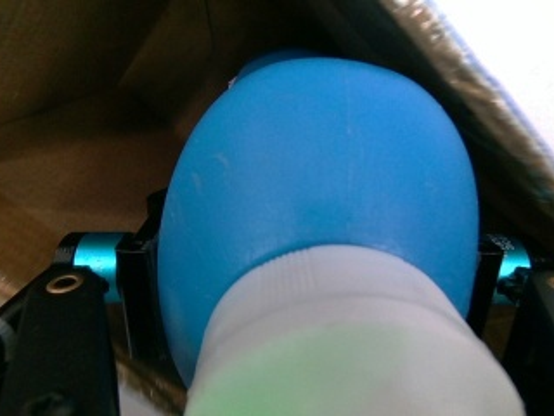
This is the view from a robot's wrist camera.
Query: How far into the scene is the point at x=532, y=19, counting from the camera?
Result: Roughly 8.0 inches from the viewpoint.
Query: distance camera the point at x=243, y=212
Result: I'd estimate 2.7 inches.
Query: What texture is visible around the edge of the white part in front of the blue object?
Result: The edge of the white part has fine, closely spaced ridges.
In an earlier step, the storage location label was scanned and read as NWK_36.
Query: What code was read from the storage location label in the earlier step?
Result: NWK_36
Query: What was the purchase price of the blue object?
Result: The purchase price of the blue object cannot be determined from the photo.
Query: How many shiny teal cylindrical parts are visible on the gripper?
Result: Two teal parts
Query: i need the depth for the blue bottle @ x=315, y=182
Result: The blue bottle @ x=315, y=182 sits about 2.7 inches away.
